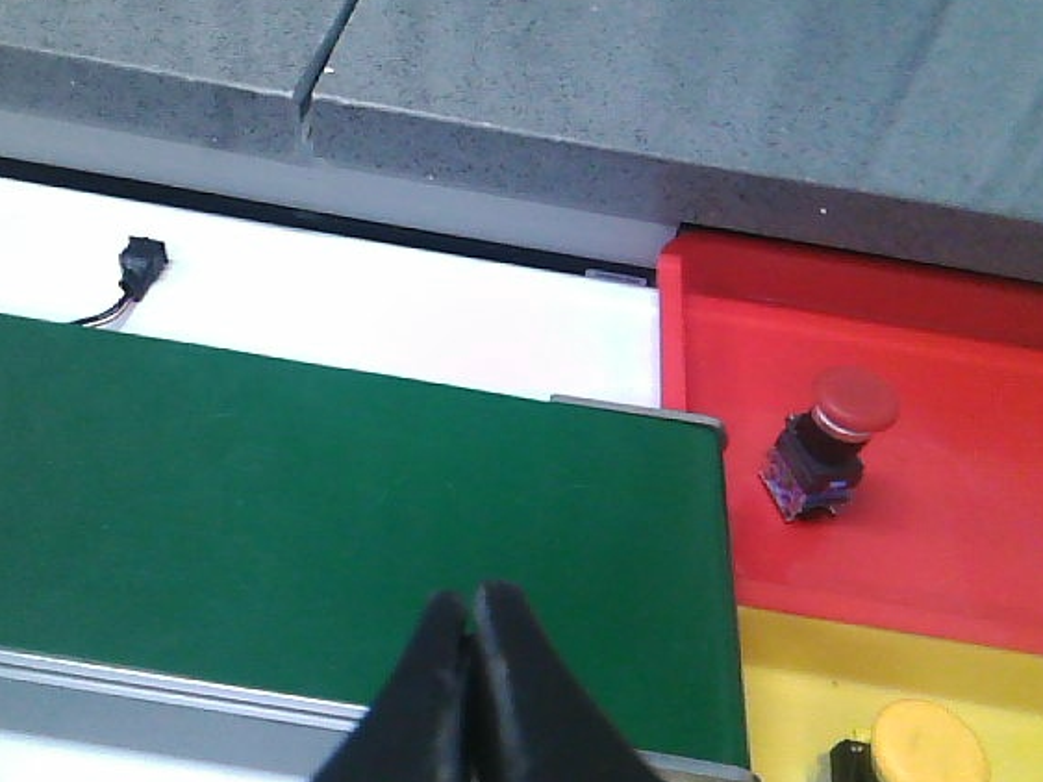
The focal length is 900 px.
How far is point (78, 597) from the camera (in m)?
0.308
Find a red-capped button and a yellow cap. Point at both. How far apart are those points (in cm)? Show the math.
Red-capped button: at (854, 408), depth ≈ 39.0 cm
Yellow cap: at (929, 756), depth ≈ 29.3 cm
Difference across the image ≈ 11.3 cm
Depth difference = 39.0 - 29.3 = 9.7 cm
Distance = sqrt(difference across the image^2 + depth difference^2) = sqrt(11.3^2 + 9.7^2) = 14.9 cm
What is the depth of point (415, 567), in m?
0.328
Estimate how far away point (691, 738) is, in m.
0.295
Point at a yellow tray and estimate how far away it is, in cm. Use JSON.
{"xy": [823, 677], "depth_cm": 38.3}
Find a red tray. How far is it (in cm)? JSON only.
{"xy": [945, 547], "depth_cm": 43.6}
